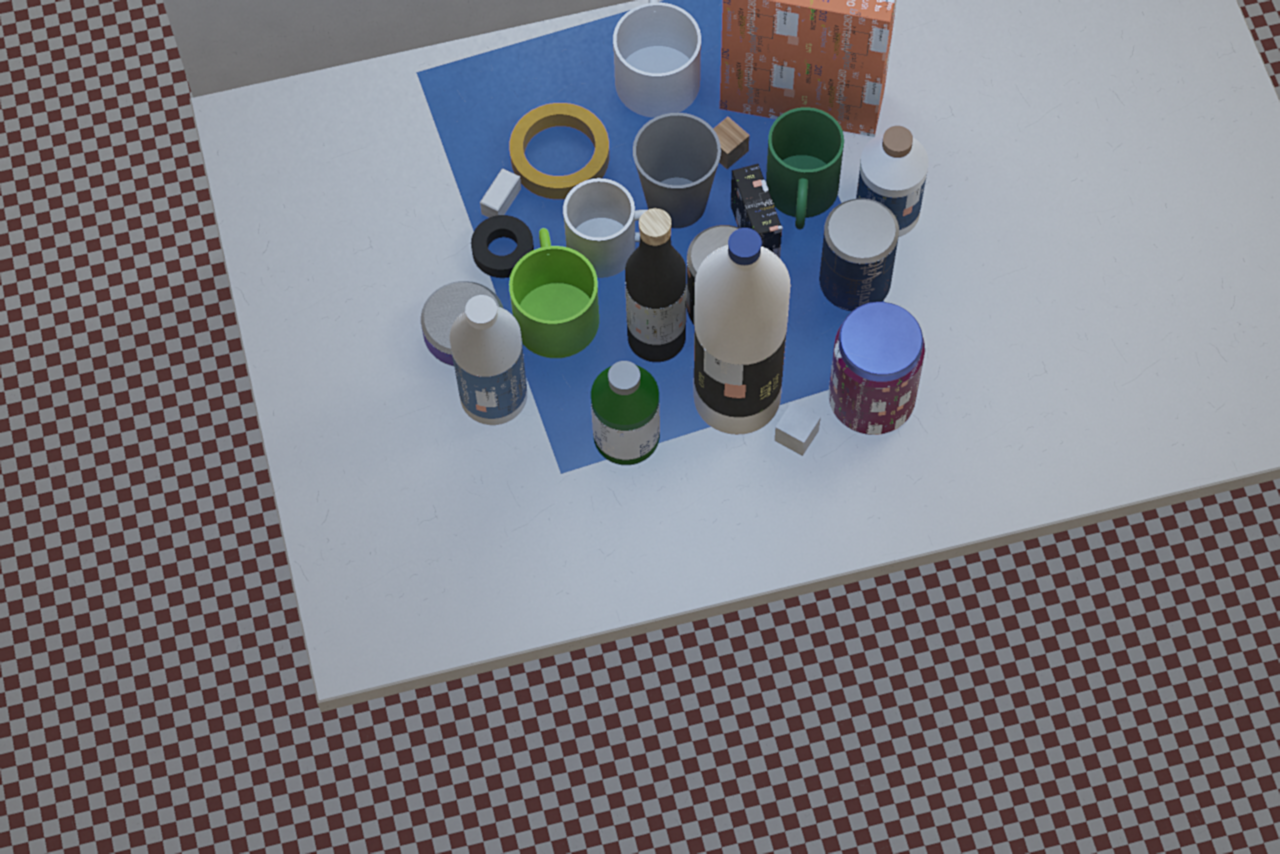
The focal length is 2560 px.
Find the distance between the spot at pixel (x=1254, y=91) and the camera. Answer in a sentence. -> The z-distance from the camera to the spot at pixel (x=1254, y=91) is 2.72 meters.
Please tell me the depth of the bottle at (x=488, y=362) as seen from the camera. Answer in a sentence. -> Judging by eye, the bottle at (x=488, y=362) is 2.45 meters from the camera.
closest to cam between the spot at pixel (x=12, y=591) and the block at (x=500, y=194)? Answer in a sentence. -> When the spot at pixel (x=12, y=591) and the block at (x=500, y=194) are compared by distance to the camera, the closer is the block at (x=500, y=194).
